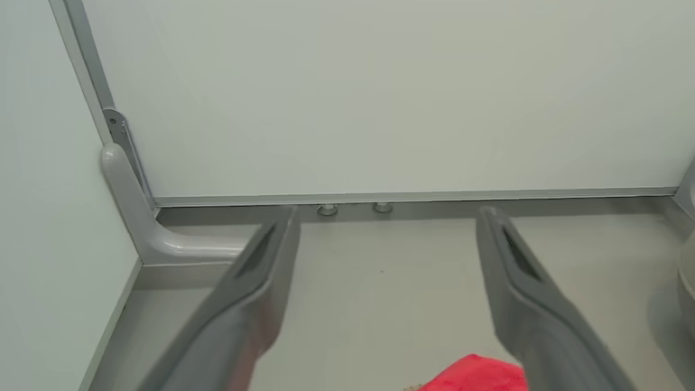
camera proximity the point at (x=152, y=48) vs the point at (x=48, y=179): The point at (x=48, y=179)
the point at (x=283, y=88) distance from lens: 61.8 centimeters
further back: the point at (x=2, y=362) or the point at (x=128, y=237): The point at (x=128, y=237)
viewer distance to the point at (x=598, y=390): 6.1 centimeters
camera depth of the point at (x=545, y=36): 58.7 centimeters
